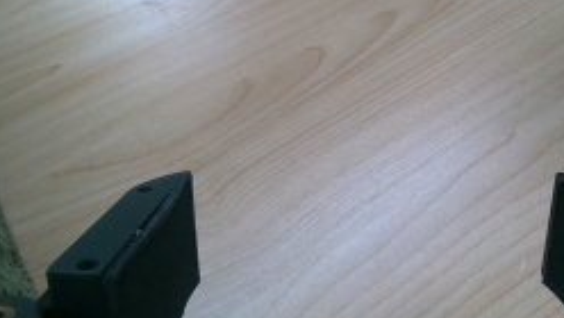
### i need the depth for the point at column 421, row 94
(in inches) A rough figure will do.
It's about 9 in away.

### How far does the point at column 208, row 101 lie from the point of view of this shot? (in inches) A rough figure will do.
Around 10 in.

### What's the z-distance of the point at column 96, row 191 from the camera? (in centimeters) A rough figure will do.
About 22 cm from the camera.

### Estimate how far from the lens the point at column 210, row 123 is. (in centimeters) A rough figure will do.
It's roughly 23 cm from the lens.

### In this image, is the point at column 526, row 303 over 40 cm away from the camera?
no

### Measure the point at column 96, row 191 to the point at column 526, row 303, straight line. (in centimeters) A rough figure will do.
18 cm or so.

